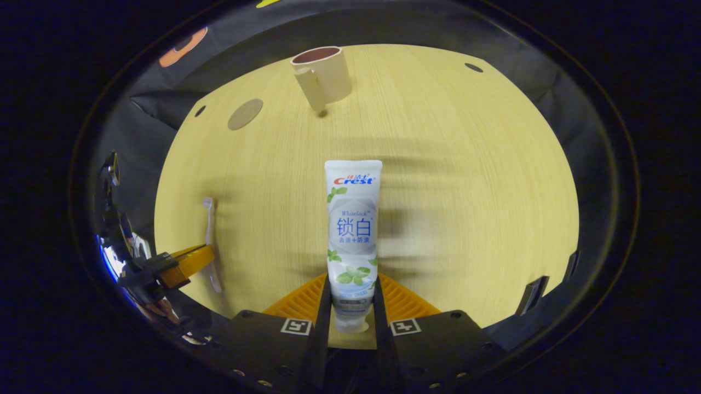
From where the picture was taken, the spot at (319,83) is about 15.2 cm away.
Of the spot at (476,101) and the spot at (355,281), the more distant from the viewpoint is the spot at (476,101).
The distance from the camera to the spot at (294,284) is 16.4 cm.
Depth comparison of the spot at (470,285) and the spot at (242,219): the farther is the spot at (242,219).
